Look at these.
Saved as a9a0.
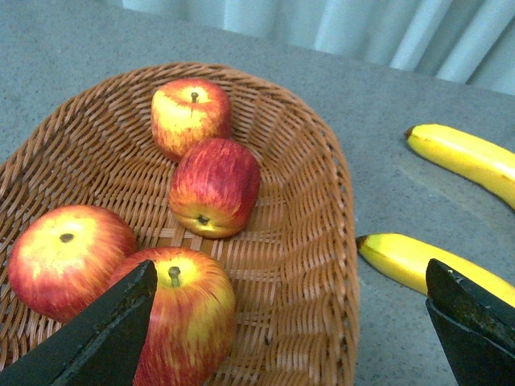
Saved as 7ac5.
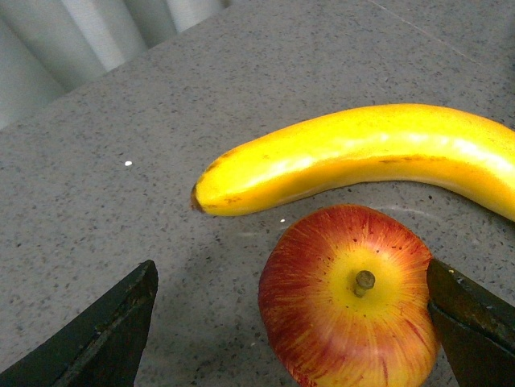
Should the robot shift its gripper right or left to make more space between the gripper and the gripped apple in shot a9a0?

right

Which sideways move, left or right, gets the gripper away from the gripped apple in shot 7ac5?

left

